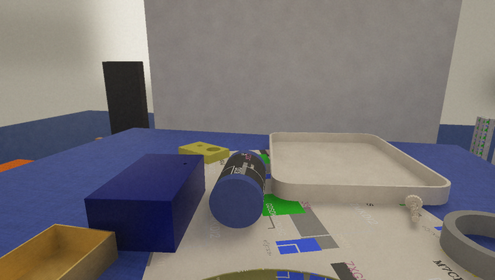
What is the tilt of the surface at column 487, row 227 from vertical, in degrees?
0

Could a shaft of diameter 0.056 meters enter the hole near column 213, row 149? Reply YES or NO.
NO

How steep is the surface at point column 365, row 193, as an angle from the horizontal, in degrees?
90

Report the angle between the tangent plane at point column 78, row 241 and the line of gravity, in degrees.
0

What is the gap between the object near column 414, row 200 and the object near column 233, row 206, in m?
0.169

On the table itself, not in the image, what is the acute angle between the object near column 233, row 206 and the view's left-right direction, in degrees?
84

